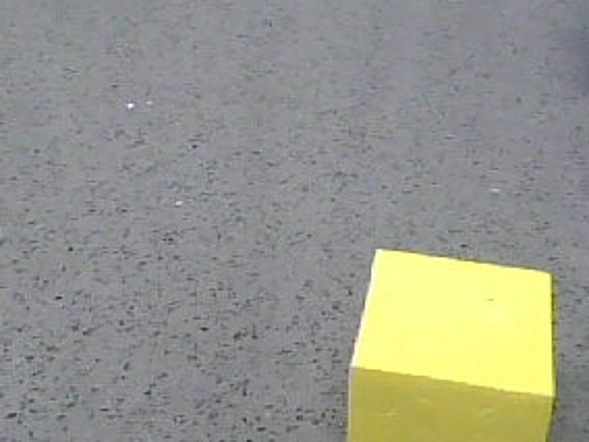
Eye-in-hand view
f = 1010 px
The distance from the camera to the spot at pixel [23, 293] is 0.433 m.
When the spot at pixel [79, 48] and the spot at pixel [206, 156] are compared by distance to the camera, the closer is the spot at pixel [206, 156].
The Euclidean distance from the spot at pixel [442, 384] to the spot at pixel [254, 198] measures 0.208 m.
Looking through the camera, the spot at pixel [442, 384] is about 0.306 m away.
Measured from the camera, the spot at pixel [50, 223] is 0.476 m away.
The distance from the spot at pixel [79, 48] to the spot at pixel [48, 274] is 0.229 m.
